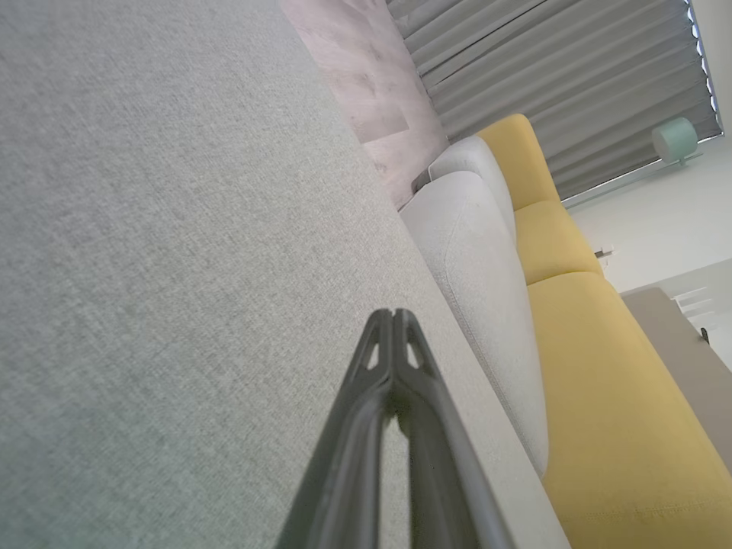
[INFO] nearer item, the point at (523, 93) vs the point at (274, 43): the point at (274, 43)
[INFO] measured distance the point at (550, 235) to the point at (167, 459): 214.6 centimetres
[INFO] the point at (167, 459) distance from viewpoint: 11.7 centimetres
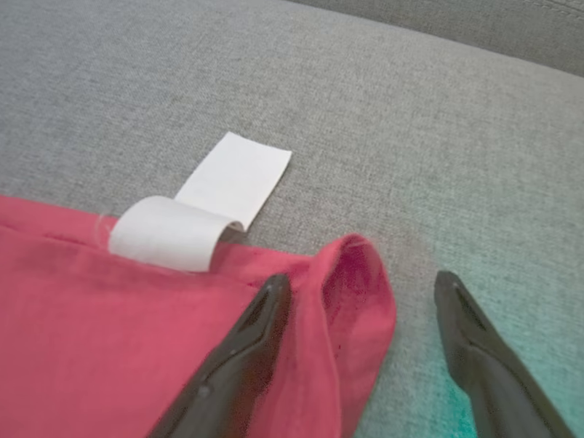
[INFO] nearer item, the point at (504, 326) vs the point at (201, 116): the point at (504, 326)
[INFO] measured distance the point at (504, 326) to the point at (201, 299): 8.7 centimetres
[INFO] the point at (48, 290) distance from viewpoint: 10.4 centimetres
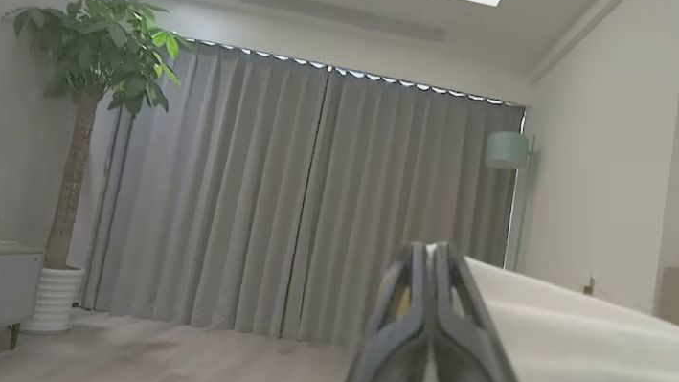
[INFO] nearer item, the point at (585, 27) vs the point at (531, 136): the point at (585, 27)
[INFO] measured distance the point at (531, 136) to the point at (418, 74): 97.3 centimetres
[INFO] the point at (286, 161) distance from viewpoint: 355.1 centimetres
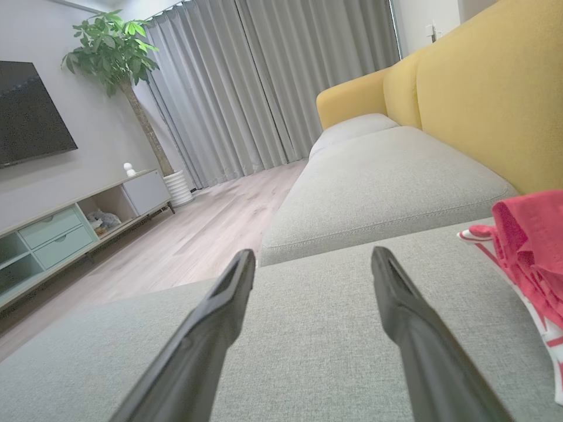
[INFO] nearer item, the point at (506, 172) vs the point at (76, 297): the point at (506, 172)
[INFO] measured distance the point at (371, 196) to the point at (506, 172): 29.2 centimetres
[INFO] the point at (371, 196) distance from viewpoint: 61.6 centimetres
